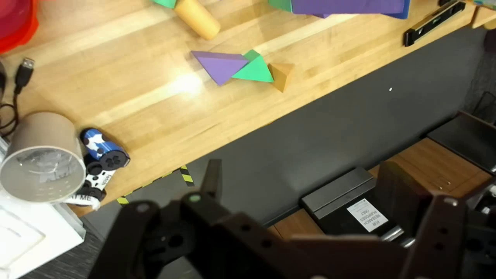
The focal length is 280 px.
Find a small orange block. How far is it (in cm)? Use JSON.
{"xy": [281, 74], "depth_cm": 56.5}
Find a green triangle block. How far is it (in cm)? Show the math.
Location: (255, 69)
Edge pixels: (252, 80), (256, 51)
Span in pixels = sqrt((256 - 252)^2 + (80 - 51)^2) = 29 px
Actual span ≈ 5.5 cm
Depth = focal length * actual span / span in pixels = 280 * 5.5 / 29 = 53.1 cm
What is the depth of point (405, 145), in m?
2.990
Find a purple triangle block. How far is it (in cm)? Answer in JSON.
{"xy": [221, 66], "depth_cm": 51.7}
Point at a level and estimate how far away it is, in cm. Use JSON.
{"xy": [434, 23], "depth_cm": 75.4}
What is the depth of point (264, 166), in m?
2.138
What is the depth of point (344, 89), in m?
2.089
